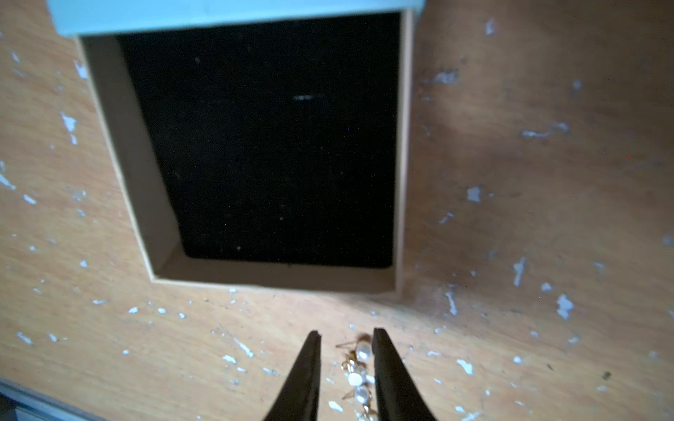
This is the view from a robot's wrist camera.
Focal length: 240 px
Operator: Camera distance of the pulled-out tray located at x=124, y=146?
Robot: 76 mm
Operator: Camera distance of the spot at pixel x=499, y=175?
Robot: 88 mm
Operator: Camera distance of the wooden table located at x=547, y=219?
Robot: 90 mm
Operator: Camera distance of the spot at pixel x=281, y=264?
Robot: 91 mm
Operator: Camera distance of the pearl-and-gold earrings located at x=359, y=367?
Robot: 124 mm
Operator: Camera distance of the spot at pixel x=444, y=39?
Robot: 79 mm
